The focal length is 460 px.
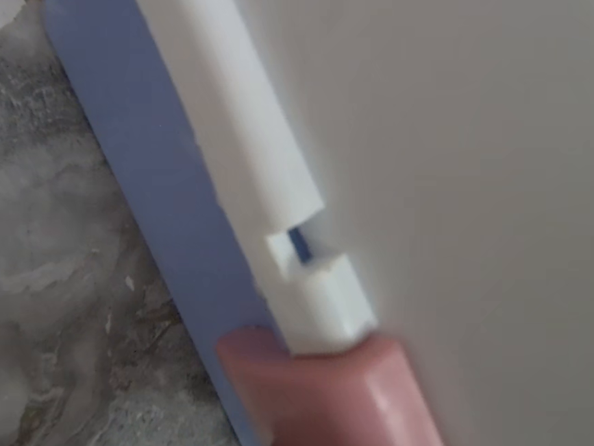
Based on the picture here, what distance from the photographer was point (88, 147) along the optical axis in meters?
0.128

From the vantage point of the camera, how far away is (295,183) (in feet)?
0.220

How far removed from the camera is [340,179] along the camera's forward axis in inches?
2.52

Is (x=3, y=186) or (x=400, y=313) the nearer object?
(x=400, y=313)

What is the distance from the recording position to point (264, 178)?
6.7cm

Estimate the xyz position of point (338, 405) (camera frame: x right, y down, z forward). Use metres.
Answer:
(0.006, 0.024, 0.067)

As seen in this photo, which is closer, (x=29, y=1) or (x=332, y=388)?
(x=332, y=388)

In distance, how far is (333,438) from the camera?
0.071m

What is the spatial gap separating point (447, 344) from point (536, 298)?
1.4cm

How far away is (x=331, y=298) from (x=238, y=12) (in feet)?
0.132

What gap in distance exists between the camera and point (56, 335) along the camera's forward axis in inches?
4.58

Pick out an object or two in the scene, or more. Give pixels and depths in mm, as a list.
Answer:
- pink latch (358, 437): 67 mm

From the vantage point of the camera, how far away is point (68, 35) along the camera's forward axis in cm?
11.4

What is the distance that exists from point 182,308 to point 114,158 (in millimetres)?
44

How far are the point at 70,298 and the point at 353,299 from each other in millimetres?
87

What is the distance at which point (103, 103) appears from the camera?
0.114m

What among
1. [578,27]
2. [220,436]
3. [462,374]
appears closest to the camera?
[578,27]

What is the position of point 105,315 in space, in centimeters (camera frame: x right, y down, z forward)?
(-5.4, 2.4, 12.4)
